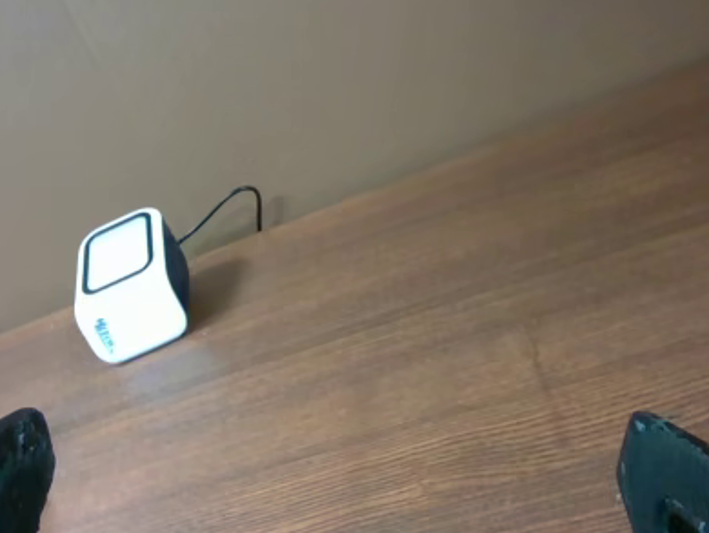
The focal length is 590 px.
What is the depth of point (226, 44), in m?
0.581
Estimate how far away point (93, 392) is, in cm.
50.5
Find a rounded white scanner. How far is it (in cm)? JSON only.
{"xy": [133, 266], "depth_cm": 52.0}
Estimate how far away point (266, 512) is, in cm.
32.1
